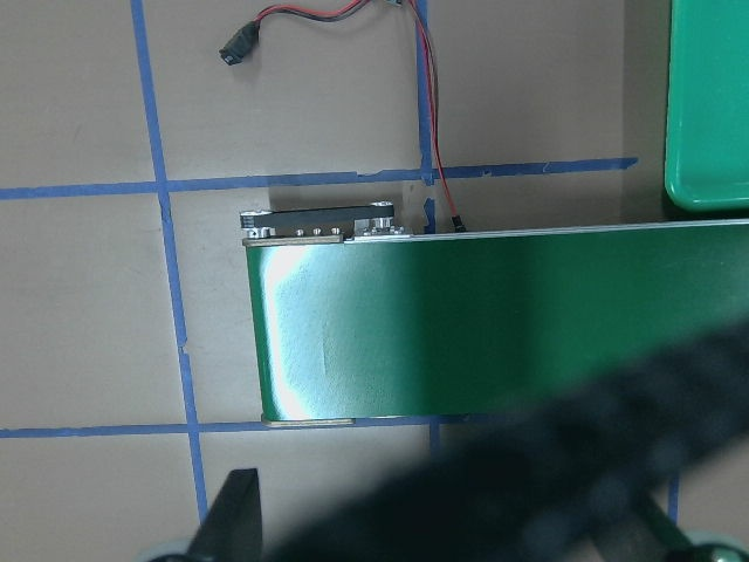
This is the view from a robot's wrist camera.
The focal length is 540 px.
> In the wrist camera, up or down from the end effector centerline, how far is the plug at (x=240, y=46)? (Unit: centimetres) Round it. Spell it out.
up by twenty-two centimetres
> Compared with the jaws, is the plug at (x=240, y=46) on the left or the right?
left
> How far does the hand need to go straight ahead to be even with the plug at (x=240, y=46)? (Unit: centimetres) Round it. Spell it out.
thirty-one centimetres
